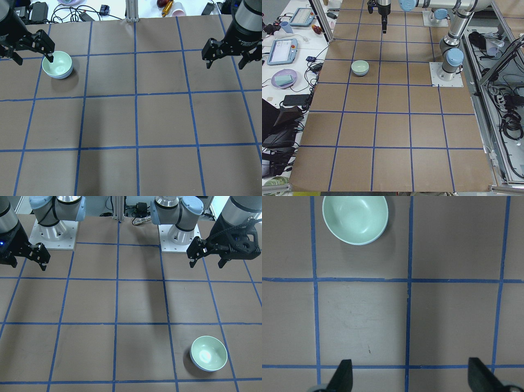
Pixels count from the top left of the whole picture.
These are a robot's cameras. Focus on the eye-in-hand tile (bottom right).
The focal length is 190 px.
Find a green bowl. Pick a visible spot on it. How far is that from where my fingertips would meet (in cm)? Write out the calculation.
Where the fingertips would meet: pixel (408, 362), depth: about 16.0 cm
Green bowl: pixel (355, 218), depth: about 45.9 cm
Forward = object depth - fingertip depth = 45.9 - 16.0 = 29.9 cm
Right of the fingertips: about -10.6 cm
Down from the fingertips: about -24.2 cm
Distance = sqrt(forward^2 + right^2 + down^2) = sqrt(29.9^2 + (-10.6)^2 + (-24.2)^2) = 39.9 cm
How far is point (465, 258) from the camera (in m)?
0.488
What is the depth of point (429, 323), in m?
0.509
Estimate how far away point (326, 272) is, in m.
0.484
